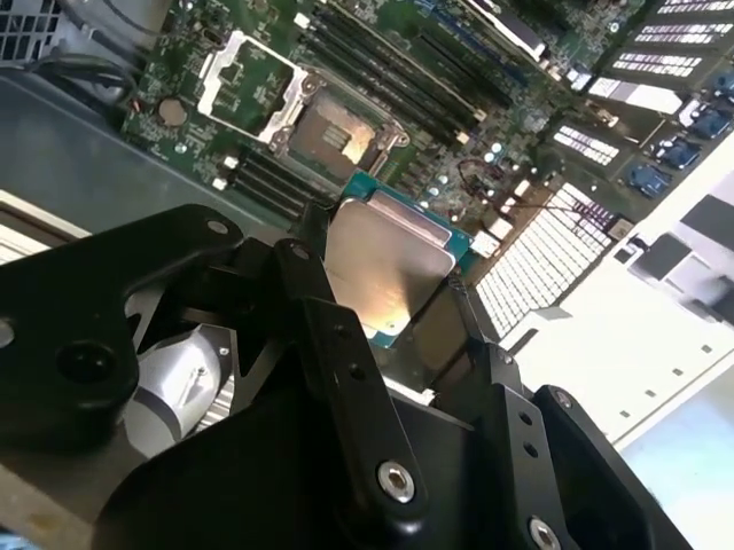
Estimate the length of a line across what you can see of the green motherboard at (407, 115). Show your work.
Real size ≈ 34.3 cm
Endpoints: (129, 115), (594, 115)
Apparent size = 594 - 129 = 465 px
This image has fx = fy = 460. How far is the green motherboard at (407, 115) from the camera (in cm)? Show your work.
Depth = focal length · real size / apparent size = 460 · 34.3 / 465 = 33.9 cm
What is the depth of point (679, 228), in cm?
43.1
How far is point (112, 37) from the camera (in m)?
0.336
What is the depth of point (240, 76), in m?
0.337
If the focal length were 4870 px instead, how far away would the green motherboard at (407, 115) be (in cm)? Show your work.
Depth = focal length · real size / apparent size = 4870 · 34.3 / 465 = 359.2 cm
